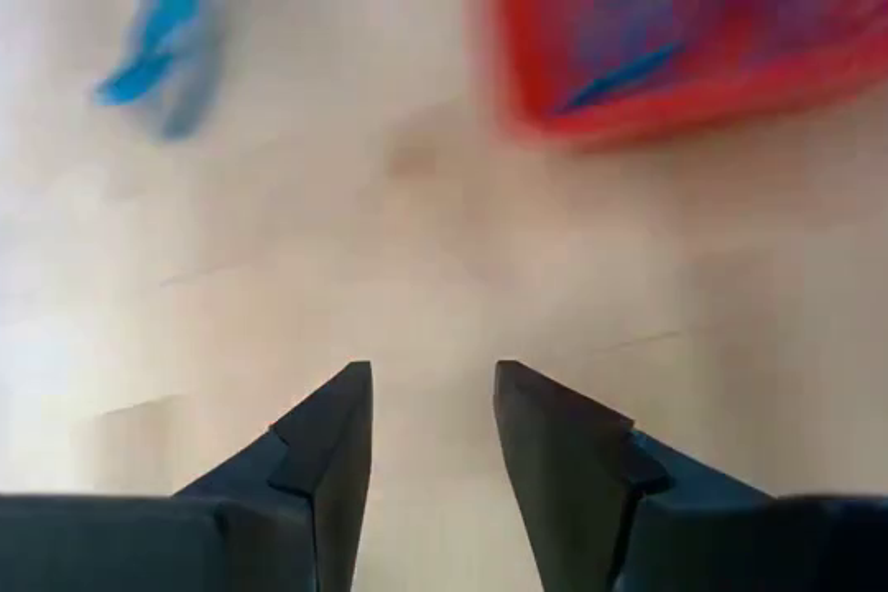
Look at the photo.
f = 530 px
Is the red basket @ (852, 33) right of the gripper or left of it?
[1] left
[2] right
2
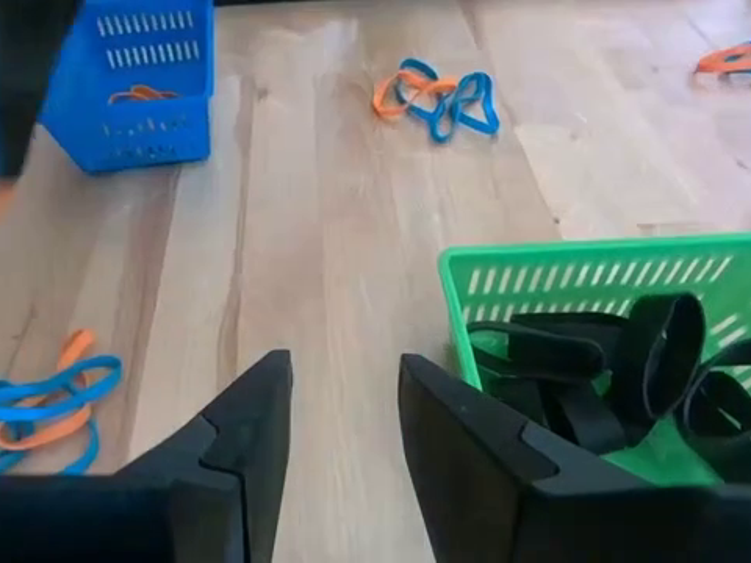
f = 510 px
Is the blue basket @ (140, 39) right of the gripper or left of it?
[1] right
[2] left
2
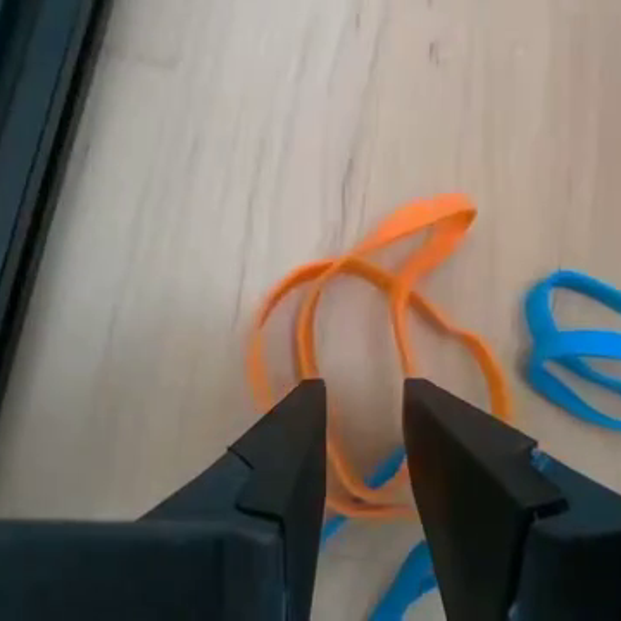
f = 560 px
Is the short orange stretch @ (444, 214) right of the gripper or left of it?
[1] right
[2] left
1
